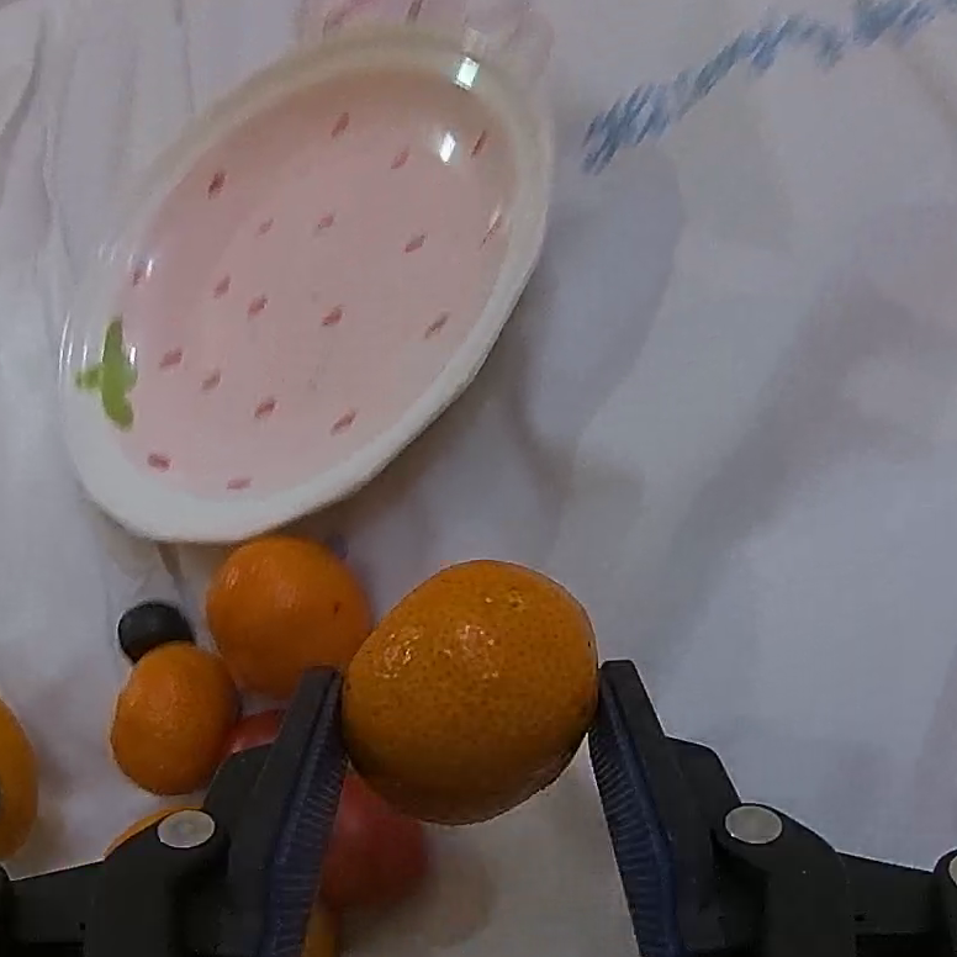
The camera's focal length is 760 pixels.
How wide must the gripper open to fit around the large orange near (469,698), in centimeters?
roughly 4 cm

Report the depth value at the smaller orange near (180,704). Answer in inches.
It's 7 in away.

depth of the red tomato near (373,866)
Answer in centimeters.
The red tomato near (373,866) sits about 16 cm away.

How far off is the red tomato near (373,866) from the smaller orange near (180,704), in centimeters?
Just about 7 cm.

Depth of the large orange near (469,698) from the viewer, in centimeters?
Maybe 10 cm.

